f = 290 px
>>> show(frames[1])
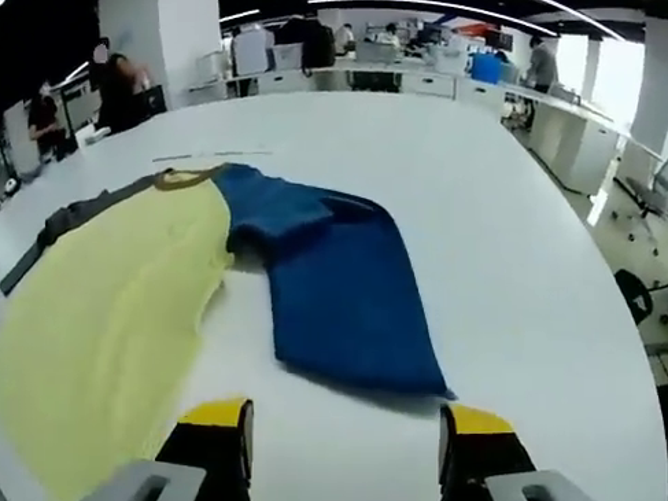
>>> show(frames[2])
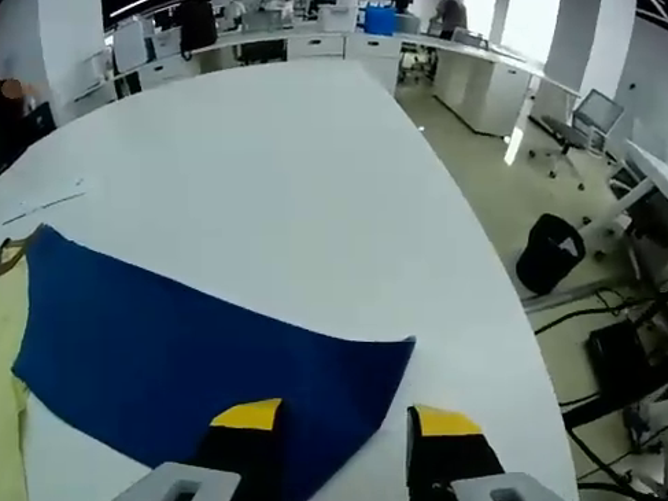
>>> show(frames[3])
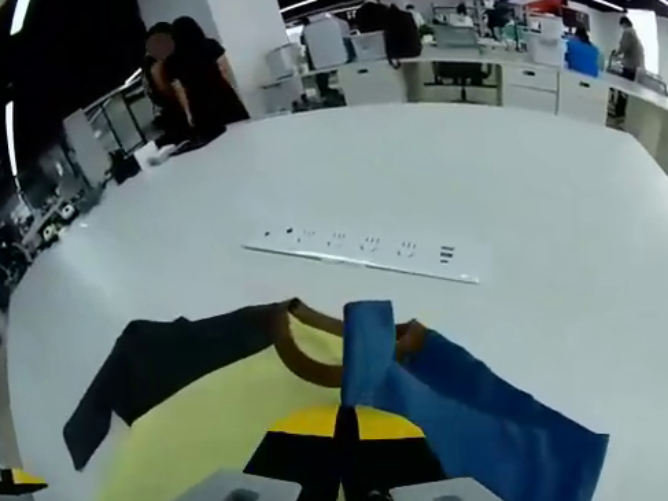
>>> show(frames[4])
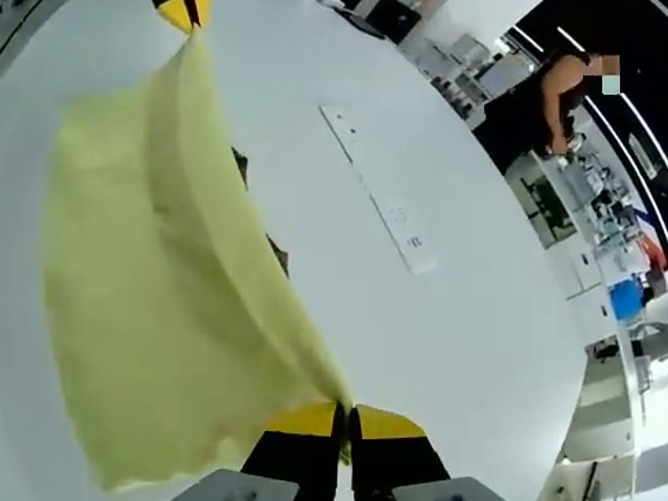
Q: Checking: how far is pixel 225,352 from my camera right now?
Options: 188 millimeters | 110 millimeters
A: 188 millimeters
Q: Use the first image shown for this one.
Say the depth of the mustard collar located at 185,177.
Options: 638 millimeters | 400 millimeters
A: 400 millimeters
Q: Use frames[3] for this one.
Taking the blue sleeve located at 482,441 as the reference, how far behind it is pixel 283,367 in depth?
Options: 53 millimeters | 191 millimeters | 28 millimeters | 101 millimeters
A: 101 millimeters
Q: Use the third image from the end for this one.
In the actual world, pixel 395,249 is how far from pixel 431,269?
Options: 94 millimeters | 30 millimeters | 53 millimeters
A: 30 millimeters
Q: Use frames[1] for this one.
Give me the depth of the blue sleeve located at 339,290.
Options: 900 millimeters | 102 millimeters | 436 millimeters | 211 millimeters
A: 211 millimeters
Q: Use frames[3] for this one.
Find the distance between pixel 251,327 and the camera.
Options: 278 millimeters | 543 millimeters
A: 278 millimeters
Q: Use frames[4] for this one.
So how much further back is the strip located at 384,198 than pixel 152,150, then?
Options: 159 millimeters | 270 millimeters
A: 159 millimeters
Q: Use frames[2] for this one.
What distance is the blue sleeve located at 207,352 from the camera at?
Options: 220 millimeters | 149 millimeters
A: 149 millimeters
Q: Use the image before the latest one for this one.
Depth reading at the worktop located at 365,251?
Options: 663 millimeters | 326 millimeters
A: 326 millimeters
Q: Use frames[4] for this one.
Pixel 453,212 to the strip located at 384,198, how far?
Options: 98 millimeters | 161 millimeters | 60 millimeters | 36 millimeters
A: 161 millimeters
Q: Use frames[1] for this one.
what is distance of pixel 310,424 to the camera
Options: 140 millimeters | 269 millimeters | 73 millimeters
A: 140 millimeters
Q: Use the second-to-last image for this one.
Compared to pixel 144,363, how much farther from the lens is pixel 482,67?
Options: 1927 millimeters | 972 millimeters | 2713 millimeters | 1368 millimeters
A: 1927 millimeters
